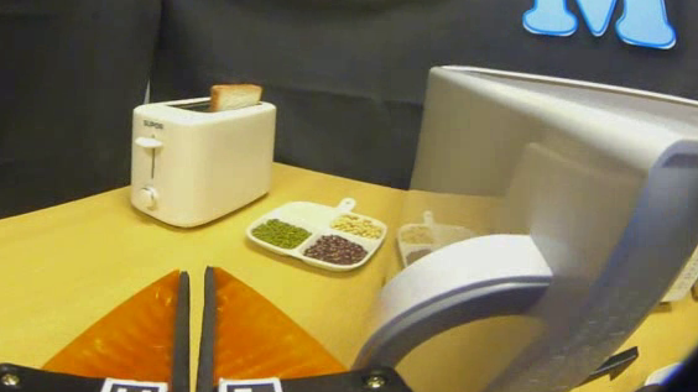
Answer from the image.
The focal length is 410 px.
The camera sees the spot at pixel 293,78 at a depth of 0.780 meters.
Out of the spot at pixel 254,83 and the white divided plate located at 317,235, closest to the camera is the white divided plate located at 317,235.
Comparing how far the spot at pixel 146,183 and the spot at pixel 504,34 are from the camera, the farther is the spot at pixel 504,34.
Relative to the spot at pixel 22,285, the spot at pixel 348,252 is further back by 0.160 meters.
Straight-line distance, the spot at pixel 348,252 to the spot at pixel 22,285: 0.337 meters.
From the spot at pixel 342,344 to the white divided plate located at 317,235 it is 0.184 meters.
